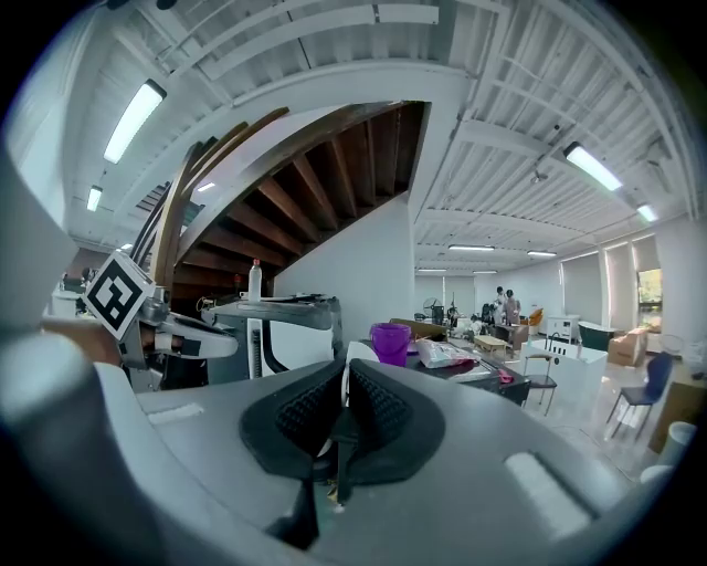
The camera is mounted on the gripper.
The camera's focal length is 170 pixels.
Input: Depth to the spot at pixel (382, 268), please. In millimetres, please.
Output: 1970
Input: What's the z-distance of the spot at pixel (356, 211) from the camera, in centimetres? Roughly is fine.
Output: 191
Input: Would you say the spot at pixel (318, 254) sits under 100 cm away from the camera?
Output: No
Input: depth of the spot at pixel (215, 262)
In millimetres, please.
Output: 1273
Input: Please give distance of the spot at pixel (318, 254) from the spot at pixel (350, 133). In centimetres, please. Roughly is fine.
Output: 136
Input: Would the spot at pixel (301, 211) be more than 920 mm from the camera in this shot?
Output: Yes
